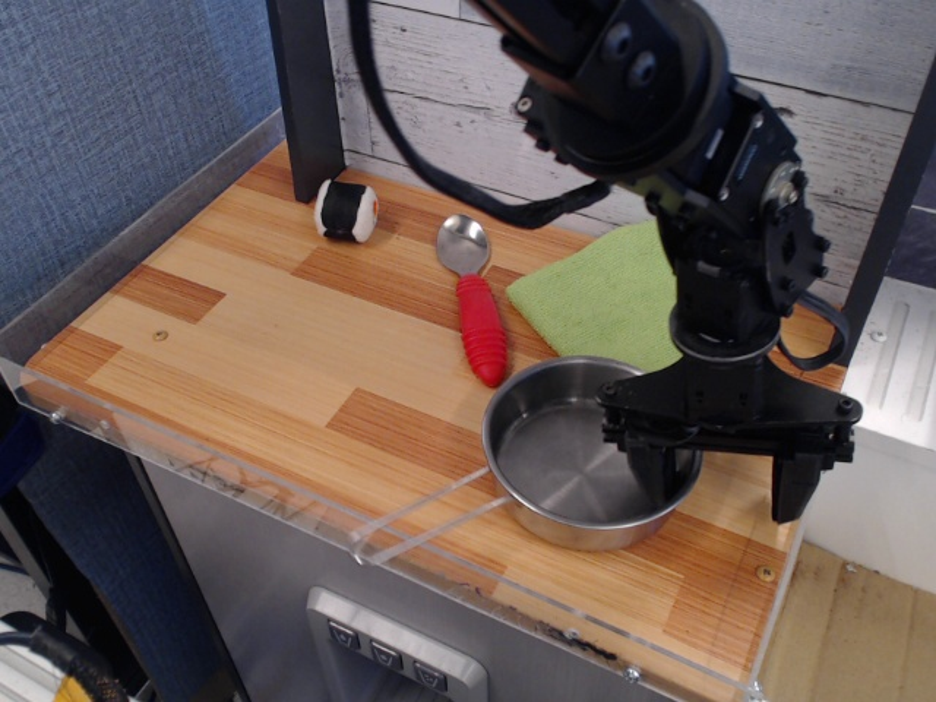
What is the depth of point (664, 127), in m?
0.213
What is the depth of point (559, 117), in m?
0.230
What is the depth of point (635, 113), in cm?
20.9
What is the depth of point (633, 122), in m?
0.210
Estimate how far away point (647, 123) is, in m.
0.214
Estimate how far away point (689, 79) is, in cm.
21.2
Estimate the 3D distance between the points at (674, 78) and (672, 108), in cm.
0.7
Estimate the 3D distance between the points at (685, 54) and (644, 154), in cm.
2.5
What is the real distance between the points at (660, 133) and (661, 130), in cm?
0.1
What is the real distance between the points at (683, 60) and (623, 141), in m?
0.023
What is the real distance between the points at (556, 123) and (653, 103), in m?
0.028
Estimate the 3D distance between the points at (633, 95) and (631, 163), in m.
0.022
